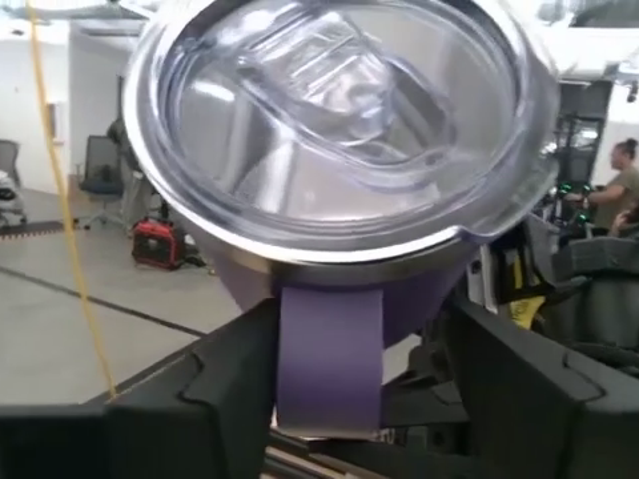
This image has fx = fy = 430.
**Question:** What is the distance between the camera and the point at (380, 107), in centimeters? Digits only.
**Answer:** 11.0

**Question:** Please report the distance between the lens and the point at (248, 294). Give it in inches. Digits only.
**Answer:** 4.2

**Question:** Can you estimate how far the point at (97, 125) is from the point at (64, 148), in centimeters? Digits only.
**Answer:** 51.3

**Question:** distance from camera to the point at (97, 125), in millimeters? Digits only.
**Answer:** 5720

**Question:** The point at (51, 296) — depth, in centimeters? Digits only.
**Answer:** 344.1

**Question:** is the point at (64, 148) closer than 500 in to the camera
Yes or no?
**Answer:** yes

